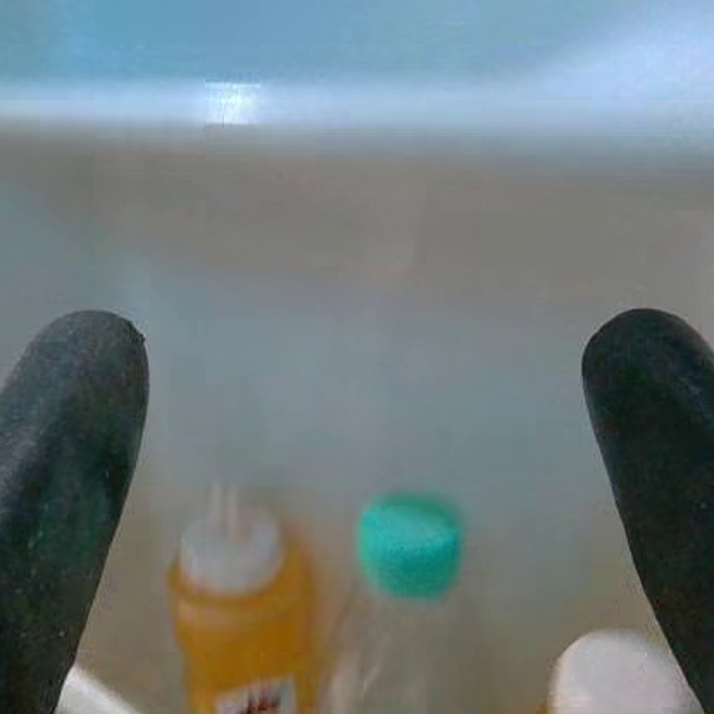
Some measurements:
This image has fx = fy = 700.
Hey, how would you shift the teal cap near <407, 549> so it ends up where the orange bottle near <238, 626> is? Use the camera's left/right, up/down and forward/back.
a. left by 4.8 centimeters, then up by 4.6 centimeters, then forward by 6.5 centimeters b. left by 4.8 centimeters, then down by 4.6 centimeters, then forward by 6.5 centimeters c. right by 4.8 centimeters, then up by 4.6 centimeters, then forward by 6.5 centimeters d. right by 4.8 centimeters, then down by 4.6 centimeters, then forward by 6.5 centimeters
b
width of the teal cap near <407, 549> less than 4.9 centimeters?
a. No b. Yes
b
